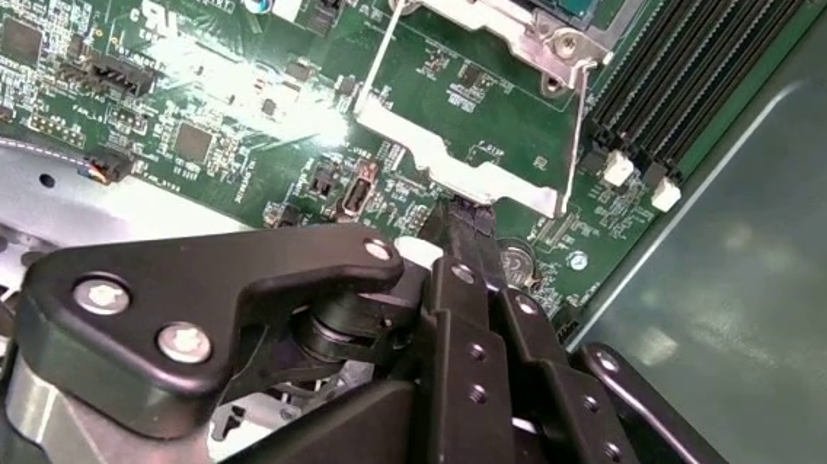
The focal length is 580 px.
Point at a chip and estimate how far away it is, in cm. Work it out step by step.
Position in the image: (22, 41)
Edge pixels: (1, 35), (39, 48)
Apparent size = sqrt((39 - 1)^2 + (48 - 35)^2) = 40 px
Physical size ≈ 1.2 cm
Distance = focal length * physical size / apparent size = 580 * 1.2 / 40 = 17.4 cm
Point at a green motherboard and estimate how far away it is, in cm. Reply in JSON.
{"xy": [232, 115], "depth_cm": 19.4}
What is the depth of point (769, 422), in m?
0.144
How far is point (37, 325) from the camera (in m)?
0.066
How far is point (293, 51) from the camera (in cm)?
18.4
